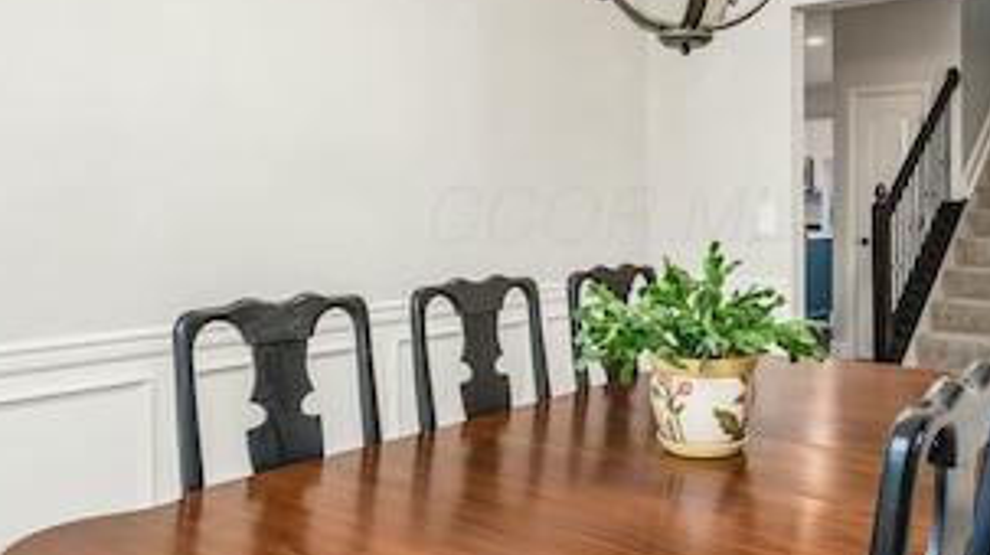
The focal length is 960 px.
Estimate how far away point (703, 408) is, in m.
1.847
